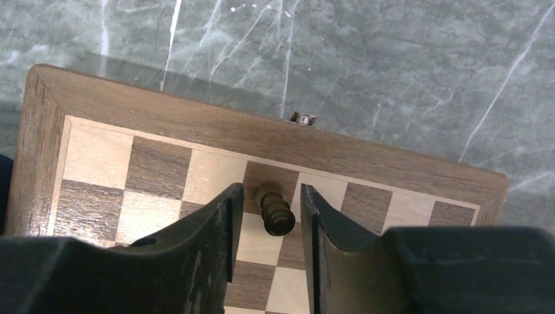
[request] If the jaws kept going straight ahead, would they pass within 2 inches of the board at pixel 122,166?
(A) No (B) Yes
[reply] A
